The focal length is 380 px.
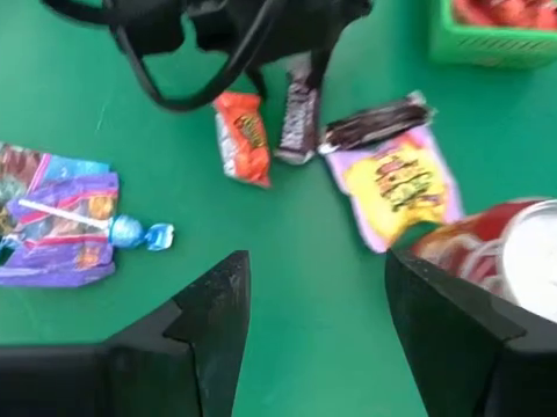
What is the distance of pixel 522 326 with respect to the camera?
6.2cm

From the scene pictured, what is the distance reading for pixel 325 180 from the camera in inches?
10.87

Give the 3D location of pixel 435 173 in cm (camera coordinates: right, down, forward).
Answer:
(10.7, -2.4, 25.4)

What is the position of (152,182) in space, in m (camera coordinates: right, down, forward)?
(-0.092, -0.019, 0.275)

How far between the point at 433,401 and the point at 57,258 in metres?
0.236

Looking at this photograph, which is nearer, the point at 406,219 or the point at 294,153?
the point at 406,219

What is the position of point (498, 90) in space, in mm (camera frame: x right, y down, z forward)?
(173, -93, 293)

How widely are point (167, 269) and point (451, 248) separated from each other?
18.1cm

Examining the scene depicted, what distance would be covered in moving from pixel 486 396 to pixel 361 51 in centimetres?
28.8

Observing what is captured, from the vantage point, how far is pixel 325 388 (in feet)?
0.802

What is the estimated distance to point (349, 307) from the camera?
256mm

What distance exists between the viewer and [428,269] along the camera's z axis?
88mm

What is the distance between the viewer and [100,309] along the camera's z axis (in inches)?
9.99

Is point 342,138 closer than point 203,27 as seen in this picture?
No

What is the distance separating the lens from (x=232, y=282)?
8.4 cm

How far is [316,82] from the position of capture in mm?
277

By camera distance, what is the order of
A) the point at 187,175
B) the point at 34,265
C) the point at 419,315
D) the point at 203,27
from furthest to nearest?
the point at 187,175 > the point at 34,265 > the point at 203,27 > the point at 419,315

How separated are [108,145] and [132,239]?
80 millimetres

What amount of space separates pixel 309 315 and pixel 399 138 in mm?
141

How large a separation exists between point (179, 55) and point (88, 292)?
19.3 cm

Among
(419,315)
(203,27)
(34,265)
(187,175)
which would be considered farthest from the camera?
(187,175)

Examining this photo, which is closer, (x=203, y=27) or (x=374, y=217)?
(x=203, y=27)

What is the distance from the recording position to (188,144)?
281mm
